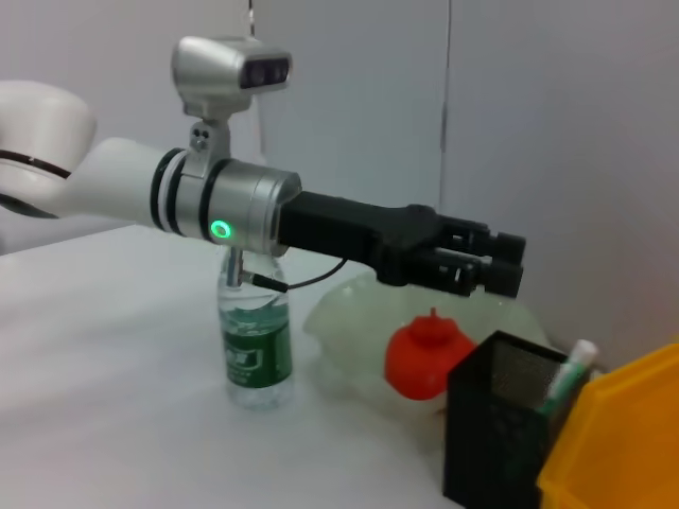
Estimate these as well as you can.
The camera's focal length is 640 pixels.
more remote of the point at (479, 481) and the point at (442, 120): the point at (442, 120)
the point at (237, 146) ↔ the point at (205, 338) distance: 17.3 inches
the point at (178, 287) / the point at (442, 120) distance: 14.5 inches
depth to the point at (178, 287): 30.7 inches
